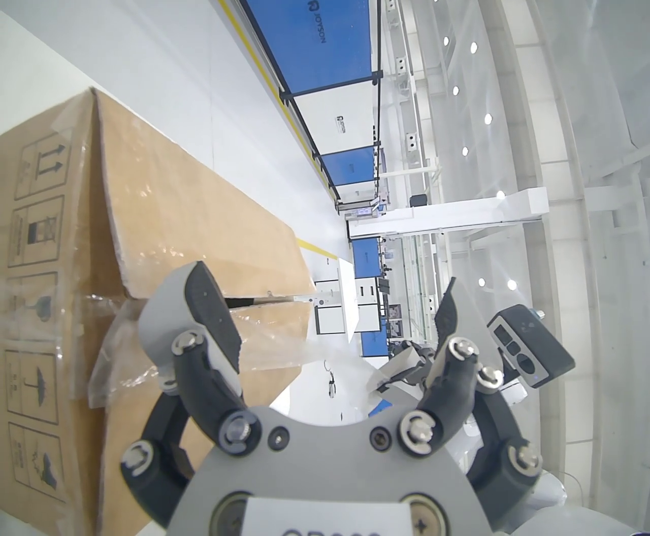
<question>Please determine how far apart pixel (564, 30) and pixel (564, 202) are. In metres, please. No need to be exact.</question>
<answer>3.0 m</answer>
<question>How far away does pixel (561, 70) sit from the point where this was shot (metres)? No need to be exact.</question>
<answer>3.8 m</answer>
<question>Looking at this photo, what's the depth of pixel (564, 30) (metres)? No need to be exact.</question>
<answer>3.5 m</answer>
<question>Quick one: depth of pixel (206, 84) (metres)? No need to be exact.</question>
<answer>1.4 m</answer>
